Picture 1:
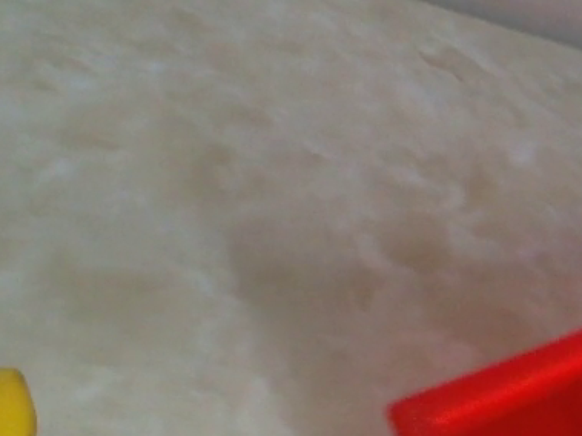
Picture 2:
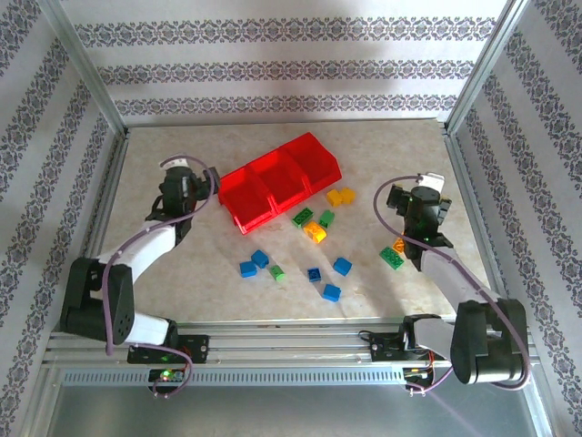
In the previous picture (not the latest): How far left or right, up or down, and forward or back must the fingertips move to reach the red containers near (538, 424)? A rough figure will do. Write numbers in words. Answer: Nine centimetres to the right, then thirteen centimetres down, then twelve centimetres forward
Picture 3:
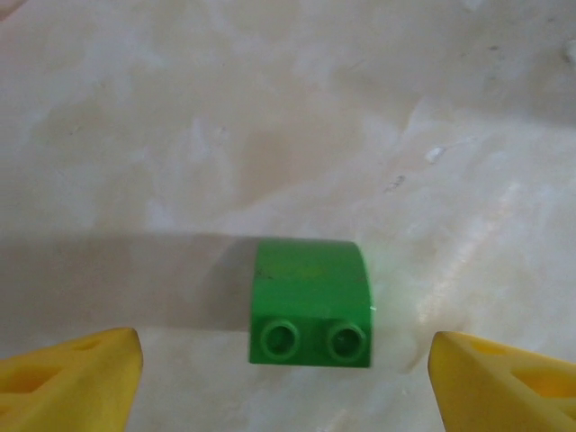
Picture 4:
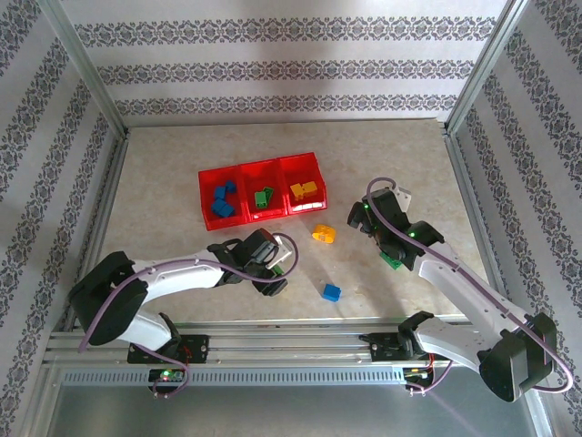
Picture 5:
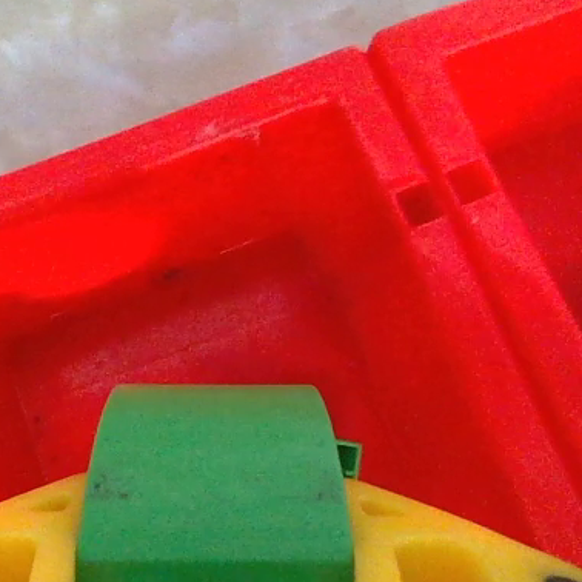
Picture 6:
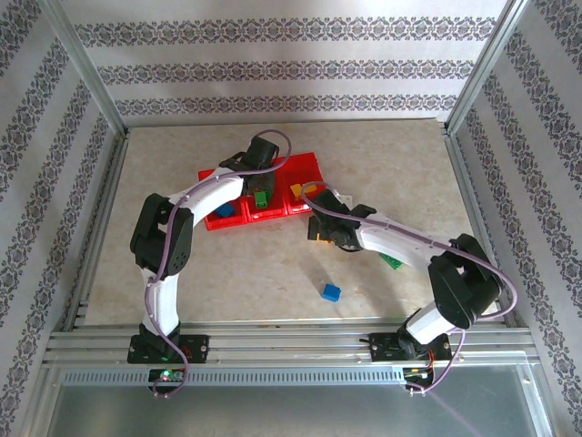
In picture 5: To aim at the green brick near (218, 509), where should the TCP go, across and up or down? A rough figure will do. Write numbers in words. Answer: Zero centimetres to the right, then two centimetres up
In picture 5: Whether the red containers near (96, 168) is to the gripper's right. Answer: No
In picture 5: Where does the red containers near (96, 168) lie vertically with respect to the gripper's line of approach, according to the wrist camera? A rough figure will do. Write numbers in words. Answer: Four centimetres up
